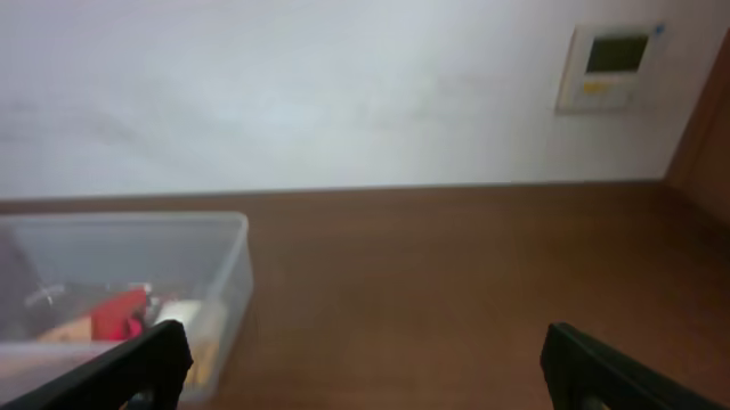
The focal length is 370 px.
- Please report how much more distance separates the camera from the spot at [522, 72] than from the spot at [40, 331].
- 0.159 m farther.
- camera to the spot at [307, 287] distance pls
- Its depth is about 0.470 m.
- For this image, determine the depth of the spot at [268, 164].
- Somewhere near 0.657 m.
- Not the pixel distance, the real one: how far is the spot at [307, 287] from the spot at [484, 379]?
- About 0.229 m apart.
- Can you tell me whether the spot at [484, 379] or the spot at [642, 92] is closer to the camera?
- The spot at [484, 379] is closer.
- Let me know the depth of the spot at [67, 87].
- Around 0.584 m.
- Measure the spot at [40, 331] to the spot at [642, 92], straight line.
- Just about 0.901 m.
